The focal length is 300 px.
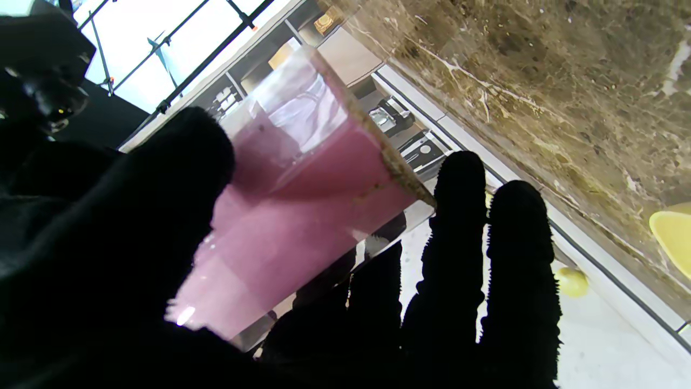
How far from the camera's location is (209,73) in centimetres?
92.2

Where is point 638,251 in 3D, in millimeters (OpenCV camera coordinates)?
(341, 62, 343)

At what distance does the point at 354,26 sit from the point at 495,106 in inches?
15.29

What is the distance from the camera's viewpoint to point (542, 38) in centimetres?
23.4

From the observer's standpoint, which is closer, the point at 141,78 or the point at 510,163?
the point at 510,163

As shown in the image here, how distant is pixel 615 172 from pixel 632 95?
10.4cm

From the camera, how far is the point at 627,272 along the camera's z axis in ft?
1.295

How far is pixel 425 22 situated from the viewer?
36.3 centimetres

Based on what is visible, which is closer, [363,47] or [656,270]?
[656,270]

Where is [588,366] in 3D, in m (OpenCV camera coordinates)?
(0.290, 0.203, 0.354)

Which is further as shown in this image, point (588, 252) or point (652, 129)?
point (588, 252)

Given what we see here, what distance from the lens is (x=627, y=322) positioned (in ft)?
1.201

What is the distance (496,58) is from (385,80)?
433 mm

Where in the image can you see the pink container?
(302, 216)

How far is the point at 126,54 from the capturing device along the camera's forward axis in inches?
76.93

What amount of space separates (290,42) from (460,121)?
0.605 meters

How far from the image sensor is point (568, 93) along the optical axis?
254 mm

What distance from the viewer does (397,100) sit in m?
0.675
